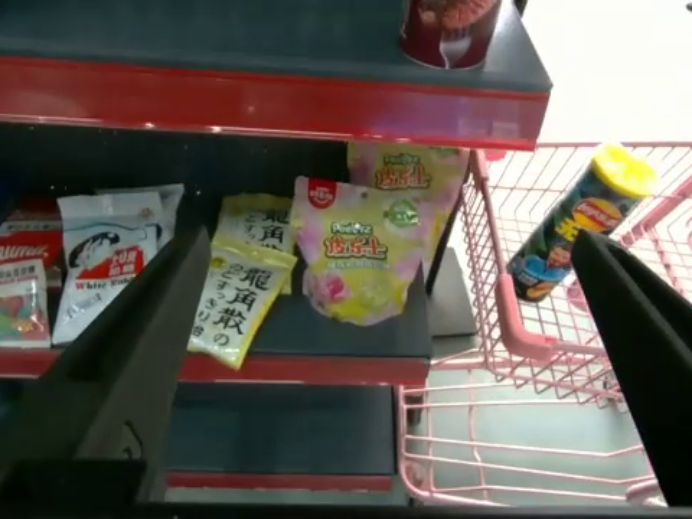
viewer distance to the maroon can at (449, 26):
30 centimetres
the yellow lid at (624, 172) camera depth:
46 centimetres
